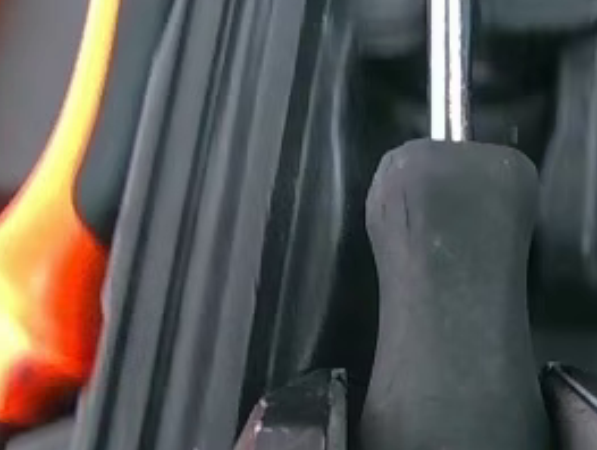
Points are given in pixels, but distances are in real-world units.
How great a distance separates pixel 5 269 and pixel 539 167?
0.067 metres

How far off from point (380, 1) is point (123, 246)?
0.045m

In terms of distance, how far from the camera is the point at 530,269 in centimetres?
10.6

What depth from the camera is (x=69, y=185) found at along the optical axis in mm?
119

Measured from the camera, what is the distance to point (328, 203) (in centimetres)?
11.1

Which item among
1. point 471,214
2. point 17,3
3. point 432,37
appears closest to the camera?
point 471,214

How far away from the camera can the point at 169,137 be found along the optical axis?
0.112 m

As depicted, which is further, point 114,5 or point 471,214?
point 114,5

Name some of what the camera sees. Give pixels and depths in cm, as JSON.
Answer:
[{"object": "screwdriver", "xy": [446, 353], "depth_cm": 8.3}]

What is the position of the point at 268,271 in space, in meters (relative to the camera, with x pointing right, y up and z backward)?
(-0.003, -0.005, -0.104)

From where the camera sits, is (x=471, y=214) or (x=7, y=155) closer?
(x=471, y=214)

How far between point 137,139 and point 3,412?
0.038 m

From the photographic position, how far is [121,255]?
4.21 inches

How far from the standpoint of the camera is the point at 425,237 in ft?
0.296

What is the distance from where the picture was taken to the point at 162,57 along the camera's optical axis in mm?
118

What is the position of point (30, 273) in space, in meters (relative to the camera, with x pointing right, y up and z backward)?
(-0.033, -0.006, -0.115)

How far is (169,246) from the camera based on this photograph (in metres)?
0.106

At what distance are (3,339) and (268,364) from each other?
1.36 inches
